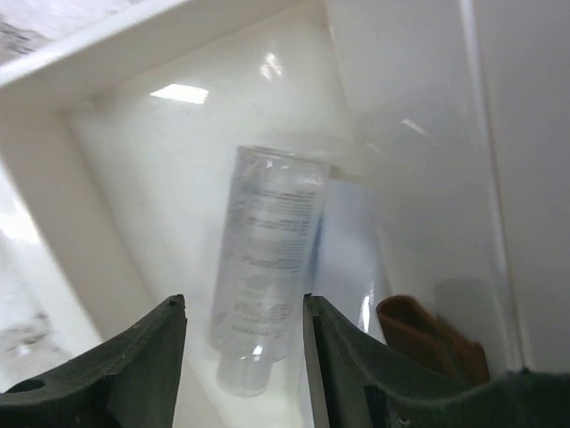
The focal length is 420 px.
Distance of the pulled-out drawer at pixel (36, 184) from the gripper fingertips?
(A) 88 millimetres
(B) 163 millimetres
(A) 88 millimetres

